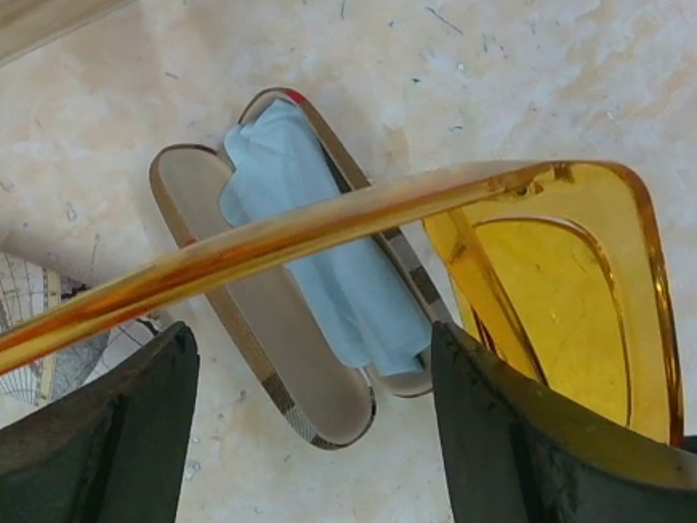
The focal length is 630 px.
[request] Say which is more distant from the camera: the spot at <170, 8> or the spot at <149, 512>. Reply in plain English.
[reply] In terms of distance to the camera, between the spot at <170, 8> and the spot at <149, 512> the larger belongs to the spot at <170, 8>.
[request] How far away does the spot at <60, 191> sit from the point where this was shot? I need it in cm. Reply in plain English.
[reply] The estimated depth of the spot at <60, 191> from the camera is 32.1 centimeters.
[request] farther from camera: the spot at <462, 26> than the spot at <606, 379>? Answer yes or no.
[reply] yes
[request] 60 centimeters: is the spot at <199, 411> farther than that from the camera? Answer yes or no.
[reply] no
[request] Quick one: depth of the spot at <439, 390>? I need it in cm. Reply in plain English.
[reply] The range from the camera to the spot at <439, 390> is 14.2 centimeters.
